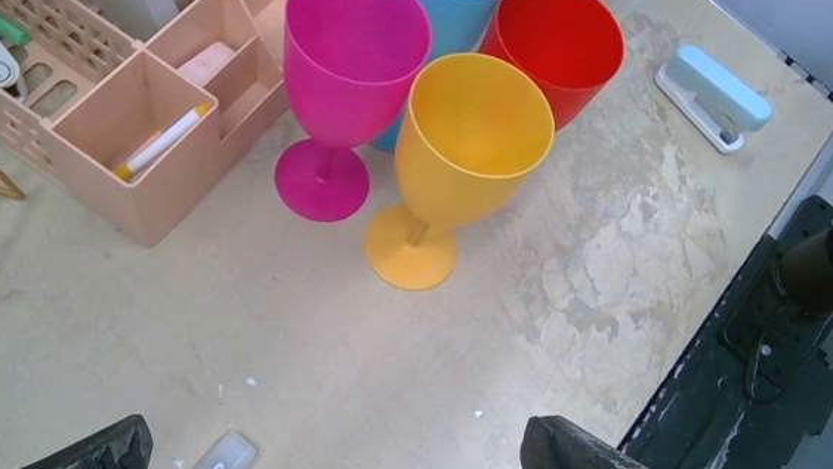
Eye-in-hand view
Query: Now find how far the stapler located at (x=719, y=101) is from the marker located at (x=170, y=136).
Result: 0.480 m
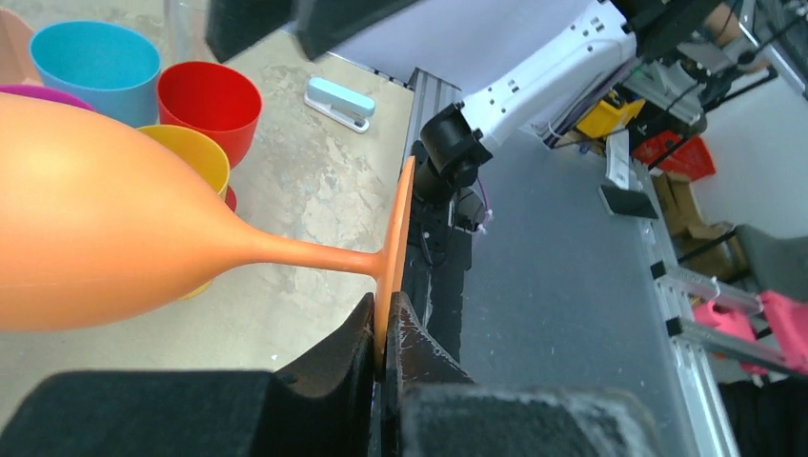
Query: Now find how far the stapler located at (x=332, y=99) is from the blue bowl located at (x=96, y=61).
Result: 0.301 m
